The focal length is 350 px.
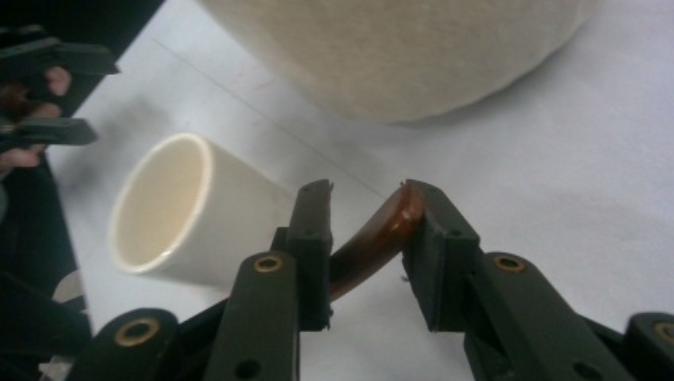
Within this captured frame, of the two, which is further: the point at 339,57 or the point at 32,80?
the point at 32,80

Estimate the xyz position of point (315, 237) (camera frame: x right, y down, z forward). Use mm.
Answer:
(-4, 10, 74)

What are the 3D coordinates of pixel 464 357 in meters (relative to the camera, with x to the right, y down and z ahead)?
(0.047, 0.061, 0.125)

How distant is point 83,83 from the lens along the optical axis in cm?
44.4

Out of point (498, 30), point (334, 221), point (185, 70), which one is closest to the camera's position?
point (498, 30)

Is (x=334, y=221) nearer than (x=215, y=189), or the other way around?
(x=215, y=189)

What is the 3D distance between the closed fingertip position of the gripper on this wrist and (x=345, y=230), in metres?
0.061

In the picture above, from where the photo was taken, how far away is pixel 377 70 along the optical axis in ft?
0.401

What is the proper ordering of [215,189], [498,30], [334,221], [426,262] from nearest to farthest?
[426,262] → [498,30] → [215,189] → [334,221]

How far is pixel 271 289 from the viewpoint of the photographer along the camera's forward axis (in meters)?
0.064

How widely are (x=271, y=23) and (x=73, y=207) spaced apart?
13.48 inches

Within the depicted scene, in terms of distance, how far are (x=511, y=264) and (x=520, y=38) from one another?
8.5 cm

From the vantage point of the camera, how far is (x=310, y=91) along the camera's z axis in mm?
154

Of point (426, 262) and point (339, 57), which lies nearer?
point (426, 262)

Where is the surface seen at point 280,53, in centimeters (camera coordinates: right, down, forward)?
(-2.1, -5.1, 12.8)

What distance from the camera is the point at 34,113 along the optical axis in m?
0.295

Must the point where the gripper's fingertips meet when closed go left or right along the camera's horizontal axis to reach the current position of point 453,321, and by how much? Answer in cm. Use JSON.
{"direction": "right", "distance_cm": 1.7}

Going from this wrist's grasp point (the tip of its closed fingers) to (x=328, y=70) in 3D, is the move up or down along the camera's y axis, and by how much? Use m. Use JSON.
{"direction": "up", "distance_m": 0.051}

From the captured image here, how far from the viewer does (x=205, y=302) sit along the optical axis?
204mm

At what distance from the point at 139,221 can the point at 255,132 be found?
106mm

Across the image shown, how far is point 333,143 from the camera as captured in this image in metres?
0.200

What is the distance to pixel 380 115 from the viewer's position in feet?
0.501

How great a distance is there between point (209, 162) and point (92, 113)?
380 mm

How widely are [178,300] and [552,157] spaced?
21.8 centimetres

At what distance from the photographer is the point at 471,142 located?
15.6 centimetres

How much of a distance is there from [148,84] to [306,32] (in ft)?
1.070

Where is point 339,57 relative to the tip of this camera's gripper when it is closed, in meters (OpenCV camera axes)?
(-0.008, -0.052, 0.007)
